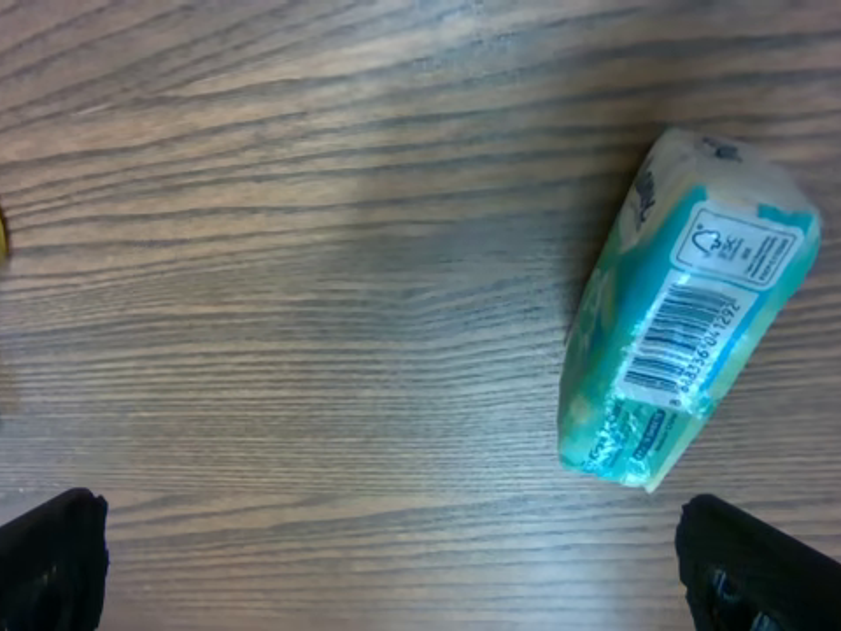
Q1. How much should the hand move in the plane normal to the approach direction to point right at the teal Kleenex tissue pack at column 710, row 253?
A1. right: 54 millimetres, then up: 39 millimetres

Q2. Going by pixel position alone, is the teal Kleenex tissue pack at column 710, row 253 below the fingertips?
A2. no

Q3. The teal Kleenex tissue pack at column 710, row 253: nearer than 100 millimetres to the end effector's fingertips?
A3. yes

